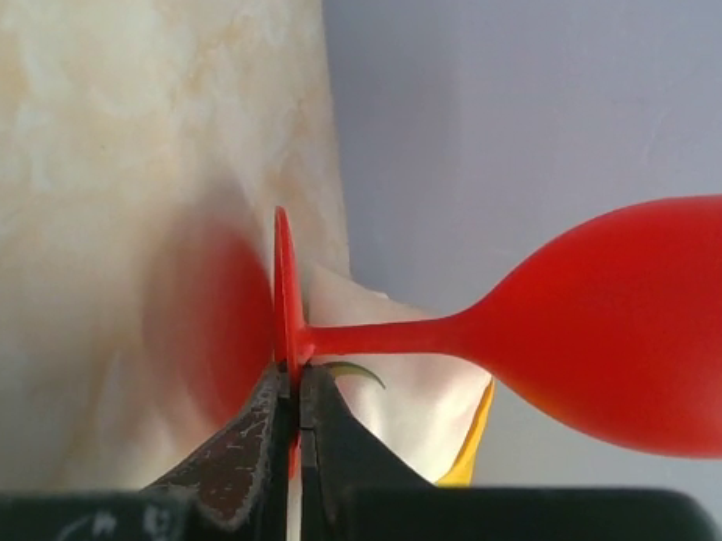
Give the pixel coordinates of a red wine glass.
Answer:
(665, 320)

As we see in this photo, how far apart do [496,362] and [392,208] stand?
20.3cm

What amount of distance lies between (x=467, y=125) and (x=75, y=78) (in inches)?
9.33

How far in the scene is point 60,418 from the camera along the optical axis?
0.352 feet

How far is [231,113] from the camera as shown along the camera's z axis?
0.172 meters

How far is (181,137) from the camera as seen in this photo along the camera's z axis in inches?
5.77

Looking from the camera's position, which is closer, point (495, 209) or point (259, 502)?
point (259, 502)

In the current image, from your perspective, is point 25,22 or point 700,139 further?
point 700,139

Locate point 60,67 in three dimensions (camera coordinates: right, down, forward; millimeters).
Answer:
(-54, -37, 107)

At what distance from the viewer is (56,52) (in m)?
0.106

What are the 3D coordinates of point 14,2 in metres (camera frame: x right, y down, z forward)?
(-0.057, -0.044, 0.097)

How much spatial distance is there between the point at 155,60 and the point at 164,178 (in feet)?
0.087

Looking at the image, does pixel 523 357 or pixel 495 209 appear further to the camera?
pixel 495 209

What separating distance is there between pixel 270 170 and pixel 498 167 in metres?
0.162

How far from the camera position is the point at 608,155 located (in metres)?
0.310

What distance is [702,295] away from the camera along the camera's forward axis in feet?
0.412

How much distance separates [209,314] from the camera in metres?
0.161

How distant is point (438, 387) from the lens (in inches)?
8.51
